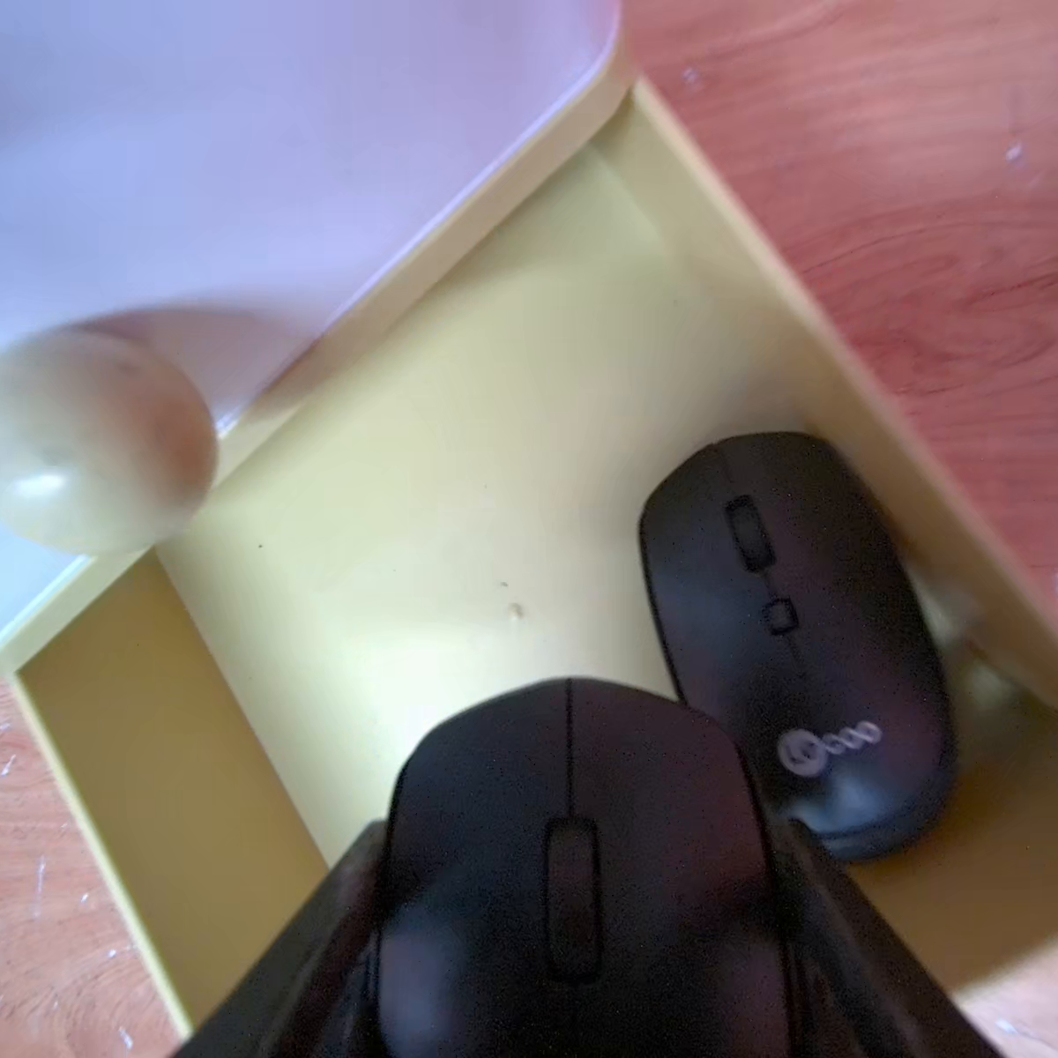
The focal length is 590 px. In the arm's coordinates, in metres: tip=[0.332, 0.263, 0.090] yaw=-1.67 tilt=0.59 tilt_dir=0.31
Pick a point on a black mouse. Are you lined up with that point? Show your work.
Black mouse: at (797, 641)
Going straight down, the gripper lands at: (594, 857)
Offset right in the image ≈ 0.034 m
Offset up in the image ≈ 0.029 m
Image right, in the arm's axes = (cos(yaw), sin(yaw)) = (cos(-1.67), sin(-1.67)) = (-0.099, -0.995)
Image up, in the arm's axes = (-sin(yaw), cos(yaw)) = (0.995, -0.099)
Move = offset right × image right + offset up × image up = 0.034 × (-0.099, -0.995) + 0.029 × (0.995, -0.099) = (0.025, -0.037) m
Goal = tip + move = (0.332, 0.263) + (0.025, -0.037) = (0.357, 0.226) m
Distance to move = √(0.025² + (-0.037)²) = 0.045 m
Lined up (within 0.02 m)? 0.045 ≥ 0.02, so no
